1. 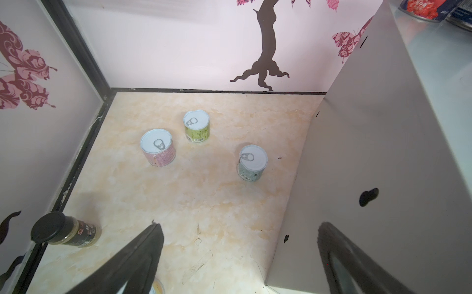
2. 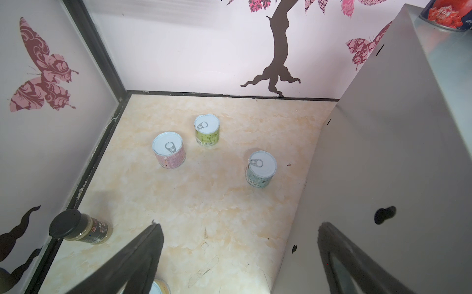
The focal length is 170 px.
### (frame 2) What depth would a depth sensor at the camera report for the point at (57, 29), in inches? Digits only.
15.6

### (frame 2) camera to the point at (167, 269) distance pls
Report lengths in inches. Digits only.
12.9

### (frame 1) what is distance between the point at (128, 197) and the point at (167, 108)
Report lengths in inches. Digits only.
11.6

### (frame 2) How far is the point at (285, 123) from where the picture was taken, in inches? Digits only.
23.8

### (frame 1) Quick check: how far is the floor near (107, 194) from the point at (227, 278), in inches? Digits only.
12.8

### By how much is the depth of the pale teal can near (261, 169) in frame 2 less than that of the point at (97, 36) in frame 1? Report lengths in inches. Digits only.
3.1

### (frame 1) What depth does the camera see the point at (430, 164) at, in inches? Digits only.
4.1

